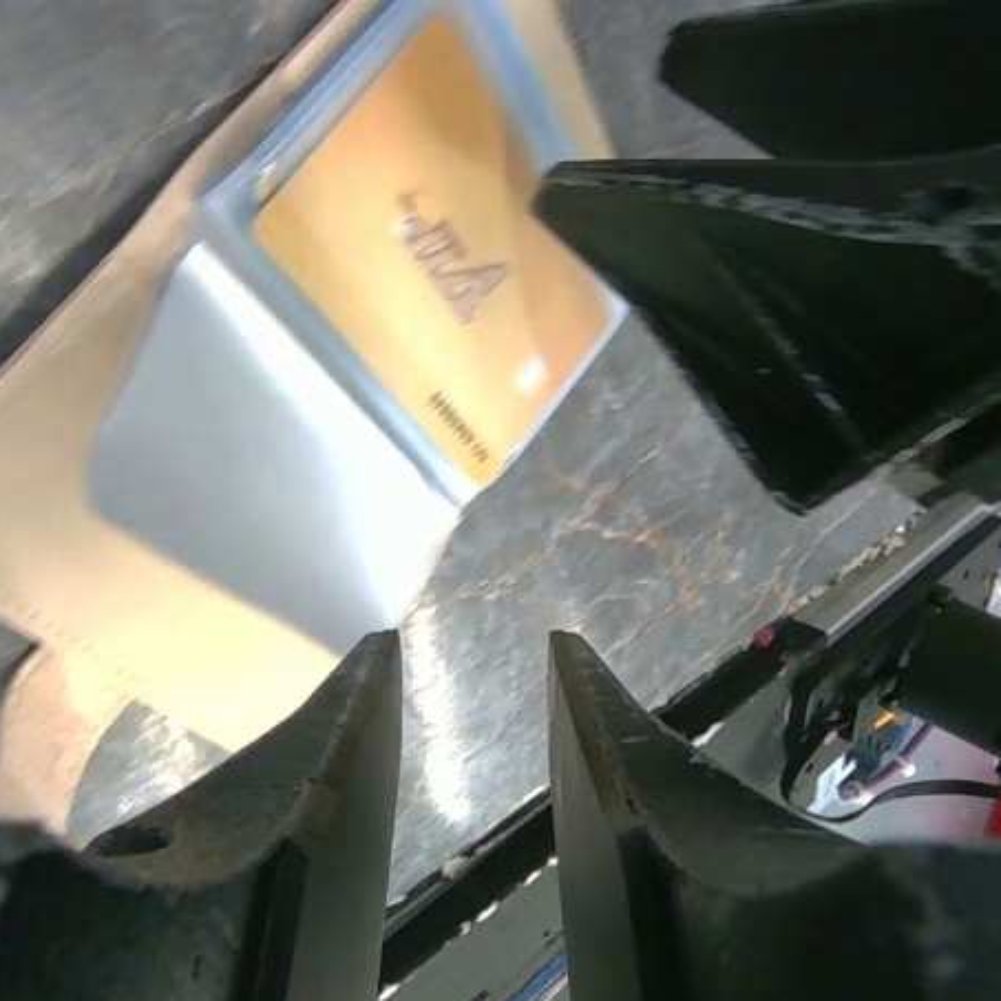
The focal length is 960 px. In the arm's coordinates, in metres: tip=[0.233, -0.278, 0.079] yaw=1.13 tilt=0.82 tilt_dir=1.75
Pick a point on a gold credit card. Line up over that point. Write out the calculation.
Gold credit card: at (467, 308)
Spot straight below the gripper: (261, 522)
Offset right in the picture ≈ 0.049 m
Offset up in the picture ≈ 0.037 m
Picture right, in the arm's axes = (cos(yaw), sin(yaw)) = (cos(1.13), sin(1.13)) = (0.427, 0.904)
Picture up, in the arm's axes = (-sin(yaw), cos(yaw)) = (-0.904, 0.427)
Move = offset right × picture right + offset up × picture up = 0.049 × (0.427, 0.904) + 0.037 × (-0.904, 0.427) = (-0.013, 0.060) m
Target = tip + move = (0.233, -0.278) + (-0.013, 0.060) = (0.220, -0.218) m
Distance to move = √((-0.013)² + 0.060²) = 0.061 m
Lined up already (within 0.02 m)? 0.061 ≥ 0.02, so no
